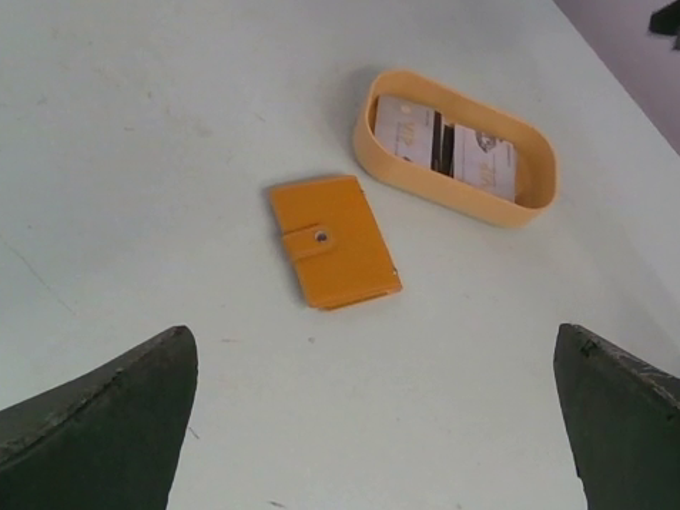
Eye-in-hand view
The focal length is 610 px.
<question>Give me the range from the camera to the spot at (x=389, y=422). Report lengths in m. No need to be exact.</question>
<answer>Approx. 0.45 metres</answer>
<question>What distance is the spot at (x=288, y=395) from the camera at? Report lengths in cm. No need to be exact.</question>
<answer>Approx. 43 centimetres</answer>
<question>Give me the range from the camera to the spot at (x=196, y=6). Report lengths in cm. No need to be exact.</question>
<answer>Approx. 55 centimetres</answer>
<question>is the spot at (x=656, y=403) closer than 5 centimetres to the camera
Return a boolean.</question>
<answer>False</answer>
